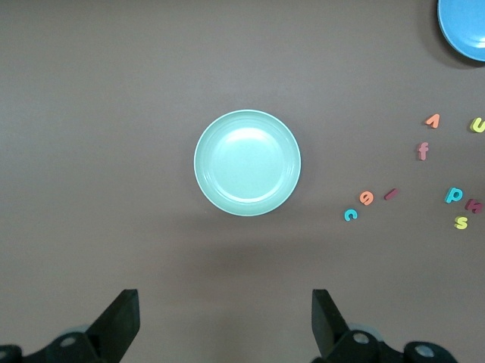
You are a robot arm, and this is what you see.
[request] Distance from the end of the fingers to the plate at [246, 158], please.
a: 0.410 m
b: 0.183 m
c: 0.122 m
d: 0.274 m
[reply] a
